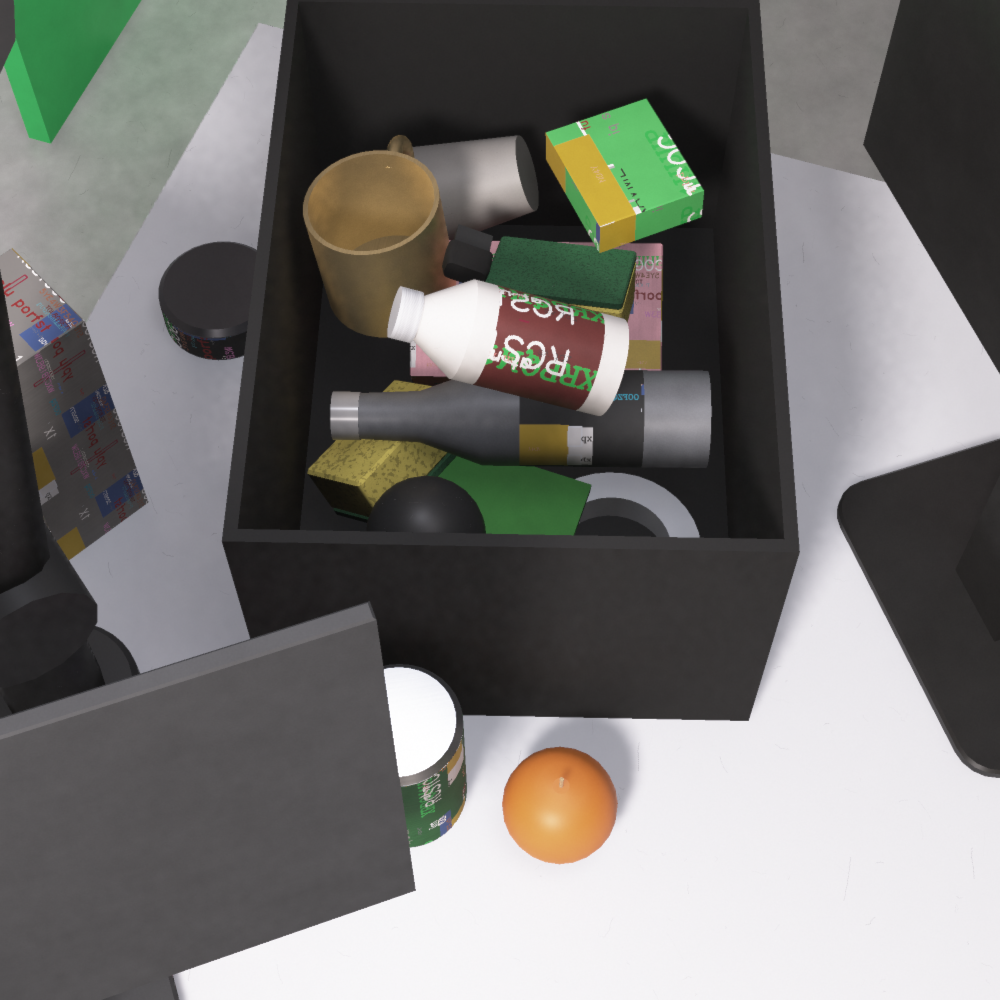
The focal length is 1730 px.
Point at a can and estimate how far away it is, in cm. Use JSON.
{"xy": [209, 299], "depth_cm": 121.0}
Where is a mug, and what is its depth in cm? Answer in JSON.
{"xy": [376, 219], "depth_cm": 113.1}
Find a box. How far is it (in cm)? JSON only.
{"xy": [624, 175], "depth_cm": 108.6}
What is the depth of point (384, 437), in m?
1.07
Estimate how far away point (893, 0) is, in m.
2.42
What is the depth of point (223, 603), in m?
1.13
